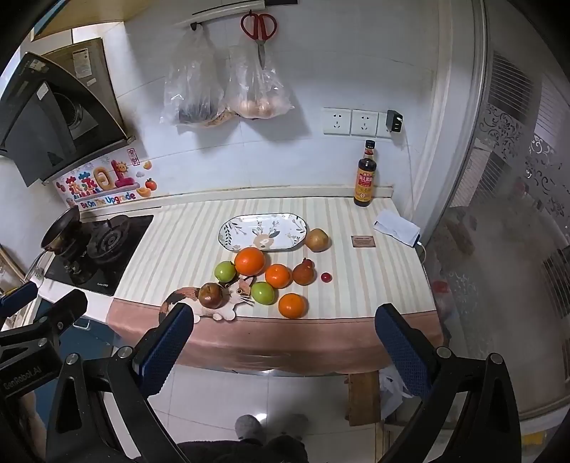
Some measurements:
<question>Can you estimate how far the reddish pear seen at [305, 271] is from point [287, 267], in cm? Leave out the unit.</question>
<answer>8</answer>
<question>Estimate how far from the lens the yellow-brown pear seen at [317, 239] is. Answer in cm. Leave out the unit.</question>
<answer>62</answer>
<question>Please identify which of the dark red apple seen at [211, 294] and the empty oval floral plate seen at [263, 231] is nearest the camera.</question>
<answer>dark red apple</answer>
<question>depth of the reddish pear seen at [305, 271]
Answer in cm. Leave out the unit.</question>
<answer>55</answer>
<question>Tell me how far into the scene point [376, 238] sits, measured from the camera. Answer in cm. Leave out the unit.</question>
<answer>67</answer>
